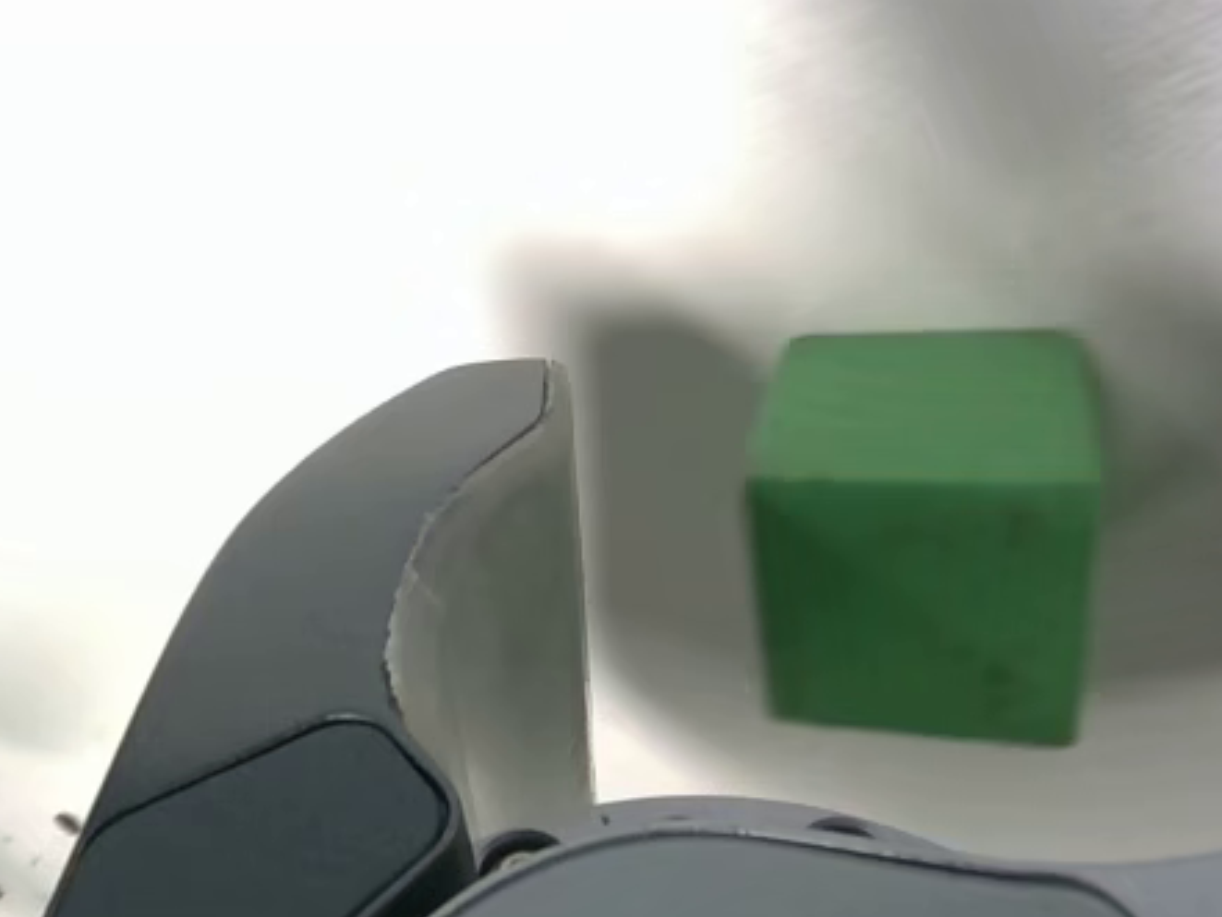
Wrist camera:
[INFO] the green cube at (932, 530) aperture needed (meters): 0.040
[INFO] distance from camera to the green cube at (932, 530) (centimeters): 12.9
